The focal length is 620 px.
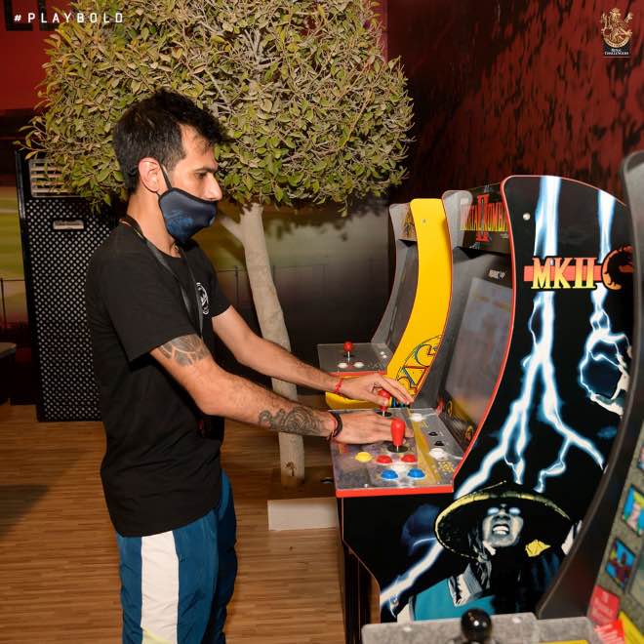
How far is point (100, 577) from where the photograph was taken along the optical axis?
9.07 feet

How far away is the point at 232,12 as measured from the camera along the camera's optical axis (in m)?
2.42

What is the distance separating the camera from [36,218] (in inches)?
186

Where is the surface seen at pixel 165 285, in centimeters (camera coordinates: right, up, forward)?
(-35, 8, 139)

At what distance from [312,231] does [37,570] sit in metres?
3.15

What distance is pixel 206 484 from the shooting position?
1495 millimetres

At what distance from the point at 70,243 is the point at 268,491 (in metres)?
2.59

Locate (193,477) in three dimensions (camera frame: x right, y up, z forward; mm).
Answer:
(-304, -369, 1467)

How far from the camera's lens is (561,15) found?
174cm

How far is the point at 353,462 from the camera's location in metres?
1.46

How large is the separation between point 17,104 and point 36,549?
3434 mm

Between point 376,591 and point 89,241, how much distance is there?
11.4 ft

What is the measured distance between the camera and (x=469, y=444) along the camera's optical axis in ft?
4.50

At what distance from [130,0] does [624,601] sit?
8.37 ft

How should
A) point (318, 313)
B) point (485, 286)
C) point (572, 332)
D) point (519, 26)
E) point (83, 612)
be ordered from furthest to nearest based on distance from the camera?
point (318, 313)
point (83, 612)
point (519, 26)
point (485, 286)
point (572, 332)

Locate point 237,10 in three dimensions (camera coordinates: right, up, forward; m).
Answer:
(-0.33, 1.22, 2.43)

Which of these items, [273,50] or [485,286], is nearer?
[485,286]

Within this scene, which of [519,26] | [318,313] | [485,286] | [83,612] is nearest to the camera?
[485,286]

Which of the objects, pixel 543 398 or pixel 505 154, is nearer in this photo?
pixel 543 398

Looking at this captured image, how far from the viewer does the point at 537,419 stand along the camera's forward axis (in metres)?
1.33

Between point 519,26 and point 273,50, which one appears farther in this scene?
point 273,50

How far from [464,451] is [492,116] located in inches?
55.9

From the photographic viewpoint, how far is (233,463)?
4.11 m
